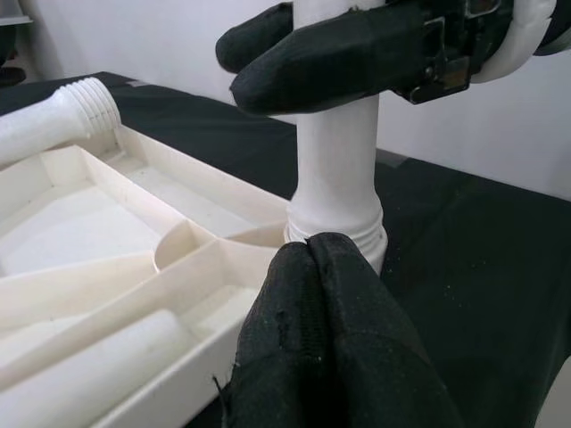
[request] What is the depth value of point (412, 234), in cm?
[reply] 26.8 cm
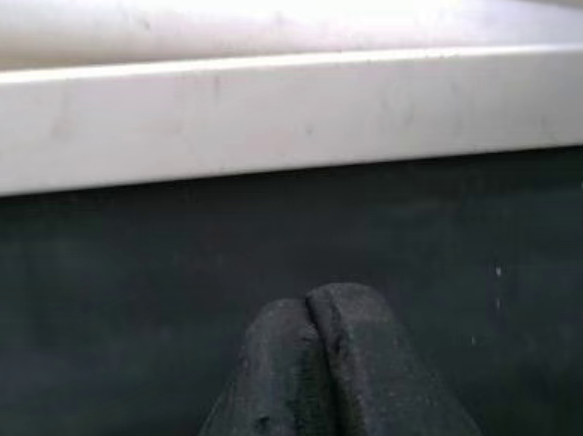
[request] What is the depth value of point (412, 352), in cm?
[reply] 7.4 cm
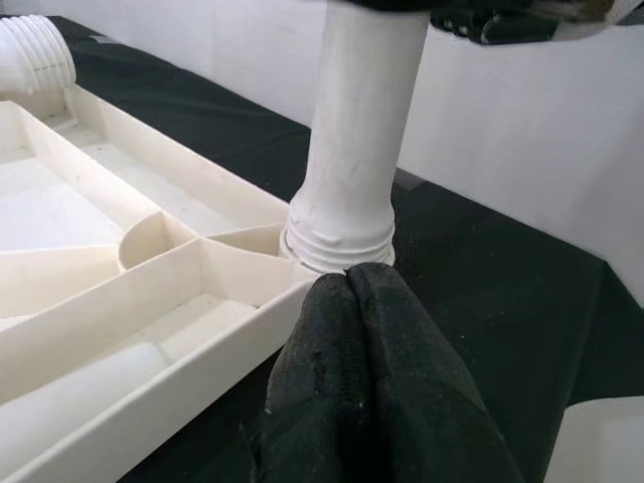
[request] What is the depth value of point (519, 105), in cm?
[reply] 31.4 cm
